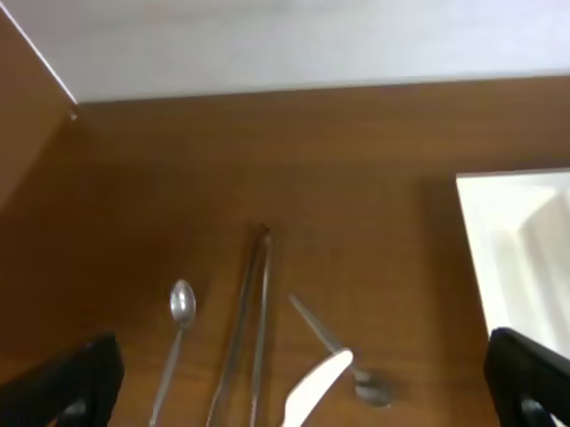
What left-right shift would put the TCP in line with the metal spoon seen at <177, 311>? 13.0 centimeters to the left
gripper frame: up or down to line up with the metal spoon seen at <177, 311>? down
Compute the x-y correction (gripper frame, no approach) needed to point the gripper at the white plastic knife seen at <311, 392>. 0.5 centimeters to the right and 21.5 centimeters down
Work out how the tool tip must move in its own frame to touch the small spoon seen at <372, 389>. 5.7 centimeters to the right, 20.8 centimeters down and 16.0 centimeters forward
